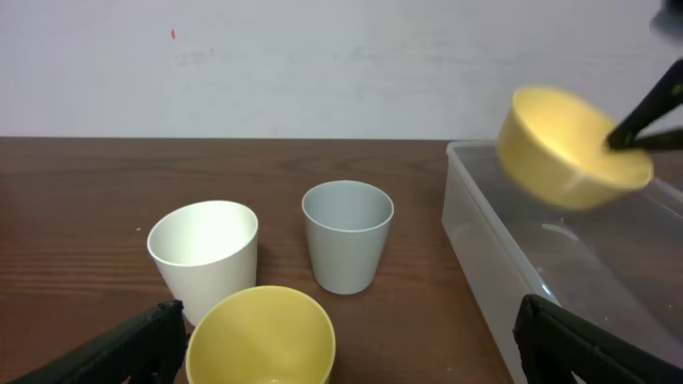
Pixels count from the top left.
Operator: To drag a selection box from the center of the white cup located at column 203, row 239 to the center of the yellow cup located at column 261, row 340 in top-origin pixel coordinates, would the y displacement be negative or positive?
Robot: positive
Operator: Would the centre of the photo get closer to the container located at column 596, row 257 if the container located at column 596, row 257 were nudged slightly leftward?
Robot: yes
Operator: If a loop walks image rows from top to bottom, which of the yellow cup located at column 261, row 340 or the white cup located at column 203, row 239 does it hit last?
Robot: the yellow cup
